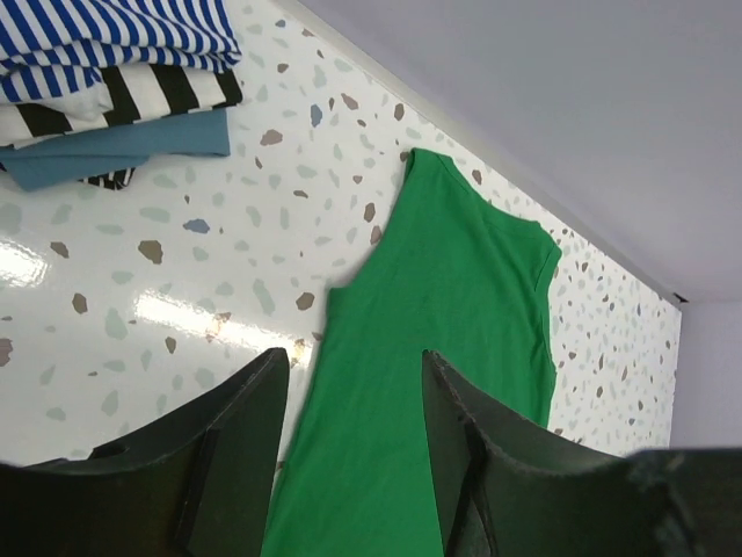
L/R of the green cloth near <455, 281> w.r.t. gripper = right
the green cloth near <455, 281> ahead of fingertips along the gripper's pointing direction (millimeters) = 254
